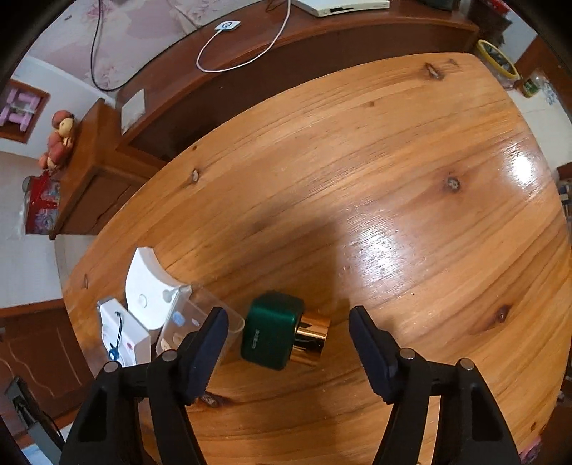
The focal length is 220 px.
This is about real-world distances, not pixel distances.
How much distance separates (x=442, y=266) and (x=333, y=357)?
9.5 cm

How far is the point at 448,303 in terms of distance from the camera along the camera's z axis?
11.9cm

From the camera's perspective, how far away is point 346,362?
0.434ft

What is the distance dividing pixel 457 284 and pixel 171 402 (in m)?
0.167

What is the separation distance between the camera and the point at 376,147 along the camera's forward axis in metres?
0.127

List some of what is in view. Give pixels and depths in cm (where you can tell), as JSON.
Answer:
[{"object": "clear plastic case", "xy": [198, 322]}, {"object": "green perfume bottle", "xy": [274, 334], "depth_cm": 10.0}]

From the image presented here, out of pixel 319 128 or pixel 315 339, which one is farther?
pixel 319 128

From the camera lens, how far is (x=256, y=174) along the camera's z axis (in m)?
0.140

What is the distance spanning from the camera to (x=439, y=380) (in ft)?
0.177

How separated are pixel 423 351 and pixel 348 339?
0.058 metres

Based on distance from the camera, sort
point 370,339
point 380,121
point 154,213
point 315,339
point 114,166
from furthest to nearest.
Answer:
point 114,166 > point 154,213 > point 380,121 > point 315,339 > point 370,339

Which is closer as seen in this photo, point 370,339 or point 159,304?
point 370,339

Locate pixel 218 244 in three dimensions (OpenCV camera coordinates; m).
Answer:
(-0.048, -0.006, 0.146)

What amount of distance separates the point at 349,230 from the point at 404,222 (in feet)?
0.121

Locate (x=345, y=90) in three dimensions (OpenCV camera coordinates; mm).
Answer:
(42, -121, 128)

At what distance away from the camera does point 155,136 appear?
0.625 meters

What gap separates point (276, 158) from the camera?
13.8 centimetres

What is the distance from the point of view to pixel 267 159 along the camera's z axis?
0.139 meters
